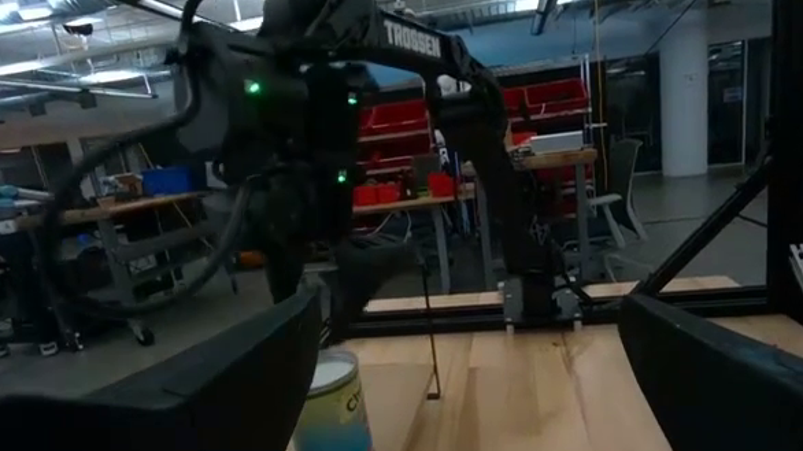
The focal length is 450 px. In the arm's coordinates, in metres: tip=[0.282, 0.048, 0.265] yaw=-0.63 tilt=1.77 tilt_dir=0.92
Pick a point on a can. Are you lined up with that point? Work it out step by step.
Can: pixel (333, 433)
Going straight down, the gripper lands: below the picture
Error right in the picture ≈ -0.119 m
Error up in the picture ≈ 0.228 m
Picture right, in the arm's axes = (cos(yaw), sin(yaw)) = (cos(-0.63), sin(-0.63)) = (0.808, -0.589)
Picture up, in the arm's axes = (-sin(yaw), cos(yaw)) = (0.589, 0.808)
Move = error right * picture right + error up * picture up = -0.119 * (0.808, -0.589) + 0.228 * (0.589, 0.808) = (0.038, 0.254) m
Goal = tip + move = (0.282, 0.048) + (0.038, 0.254) = (0.320, 0.302) m
Length of the move = sqrt(0.038^2 + 0.254^2) = 0.257 m
Lined up (within 0.02 m)? 0.257 >= 0.02, so no
